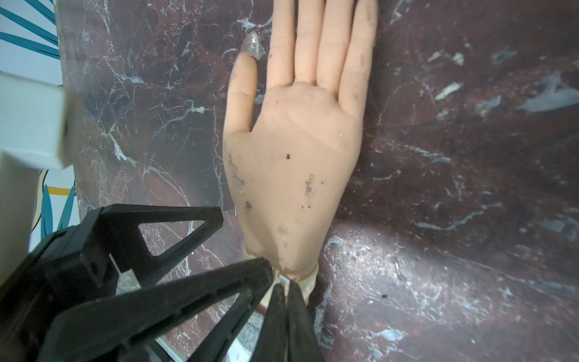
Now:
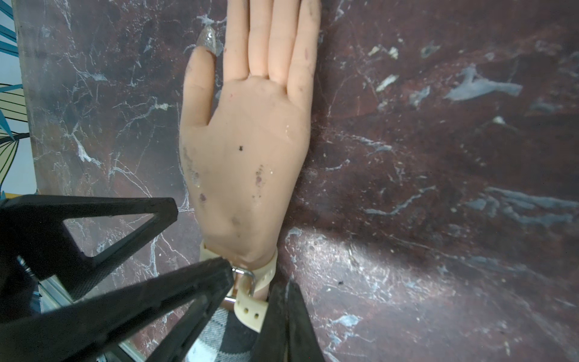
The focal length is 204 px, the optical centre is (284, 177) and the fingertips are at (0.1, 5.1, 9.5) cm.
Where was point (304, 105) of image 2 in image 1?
[358, 113]
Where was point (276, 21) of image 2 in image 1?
[329, 26]
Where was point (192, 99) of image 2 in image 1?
[237, 106]
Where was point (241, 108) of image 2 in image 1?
[288, 115]
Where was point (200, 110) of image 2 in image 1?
[244, 116]
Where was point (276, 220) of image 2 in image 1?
[323, 231]
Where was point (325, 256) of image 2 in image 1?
[368, 267]
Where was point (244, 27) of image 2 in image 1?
[291, 32]
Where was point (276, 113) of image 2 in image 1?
[327, 122]
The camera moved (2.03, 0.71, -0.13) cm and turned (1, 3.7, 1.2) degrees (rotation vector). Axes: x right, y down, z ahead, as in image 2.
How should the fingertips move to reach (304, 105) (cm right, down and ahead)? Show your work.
Same point in image 1: (358, 113)
Lens distortion: small
With the camera's turn undone = (358, 113) rotated by (-1, -3.7, -1.2) degrees = (342, 117)
Parallax in x = 342 − 304 = 38 px
Pixels from centre = 342 − 284 = 58 px
Depth = (focal length × move right − pixels from centre × move ahead) ÷ parallax = (204 × 2.03 − 58 × (-0.13)) ÷ 38 = (414.12 − (-7.54)) ÷ 38 = 421.66 ÷ 38 = 11.1 cm
Right of the camera ≈ 1.1 cm
Down from the camera ≈ -3.7 cm
From the fingertips = (right, down, depth) − fingertips = (1.1, -3.7, 11.1) − (0.1, 5.1, 9.5) = (1.0, -8.8, 1.6) cm
Is that point where the fingertips would close? no
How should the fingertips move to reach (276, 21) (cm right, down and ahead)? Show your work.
Same point in image 1: (329, 26)
Lens distortion: small
With the camera's turn undone = (329, 26) rotated by (-1, -3.7, -1.2) degrees = (312, 32)
Parallax in x = 312 − 276 = 36 px
Pixels from centre = 312 − 284 = 28 px
Depth = (focal length × move right − pixels from centre × move ahead) ÷ parallax = (204 × 2.03 − 28 × (-0.13)) ÷ 36 = (414.12 − (-3.64)) ÷ 36 = 417.76 ÷ 36 = 11.6 cm
Right of the camera ≈ -0.4 cm
Down from the camera ≈ -8.3 cm
From the fingertips = (right, down, depth) − fingertips = (-0.4, -8.3, 11.6) − (0.1, 5.1, 9.5) = (-0.5, -13.4, 2.1) cm
Is that point where the fingertips would close? no
